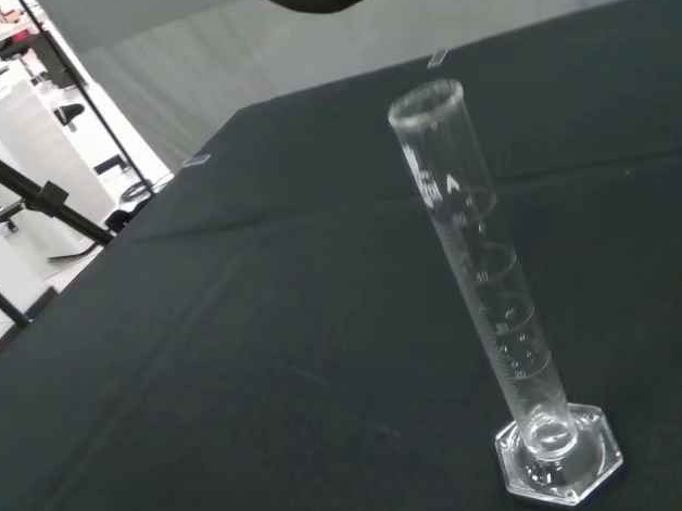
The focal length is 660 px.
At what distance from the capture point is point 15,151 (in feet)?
9.052

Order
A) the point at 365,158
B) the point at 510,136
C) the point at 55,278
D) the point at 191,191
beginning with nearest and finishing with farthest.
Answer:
the point at 510,136 → the point at 365,158 → the point at 191,191 → the point at 55,278

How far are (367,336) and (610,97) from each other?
0.327 m

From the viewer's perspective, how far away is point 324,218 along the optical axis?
64.4 centimetres

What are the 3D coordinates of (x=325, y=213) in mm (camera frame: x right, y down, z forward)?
(-16, -42, 652)

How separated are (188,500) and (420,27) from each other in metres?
0.776

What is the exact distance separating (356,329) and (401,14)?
0.657m

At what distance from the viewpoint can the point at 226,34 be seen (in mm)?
1204

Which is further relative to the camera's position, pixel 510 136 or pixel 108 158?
pixel 108 158

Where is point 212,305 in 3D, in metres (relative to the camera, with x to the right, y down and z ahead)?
(-0.116, 0.045, 0.600)

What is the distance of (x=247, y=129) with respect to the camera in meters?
0.959

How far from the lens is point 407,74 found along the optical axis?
2.834ft

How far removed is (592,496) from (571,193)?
0.855 ft

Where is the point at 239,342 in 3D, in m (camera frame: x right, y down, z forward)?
(-0.082, 0.070, 0.536)

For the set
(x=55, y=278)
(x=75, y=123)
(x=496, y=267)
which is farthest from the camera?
(x=75, y=123)

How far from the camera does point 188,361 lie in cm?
54.4

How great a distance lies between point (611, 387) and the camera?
0.357m

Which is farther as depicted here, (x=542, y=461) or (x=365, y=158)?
(x=365, y=158)

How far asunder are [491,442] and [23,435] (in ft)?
1.316

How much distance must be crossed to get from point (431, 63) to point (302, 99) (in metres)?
0.201

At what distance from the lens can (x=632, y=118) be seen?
55.9 cm

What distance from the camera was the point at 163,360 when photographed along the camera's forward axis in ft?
1.841

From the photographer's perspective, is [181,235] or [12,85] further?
[12,85]
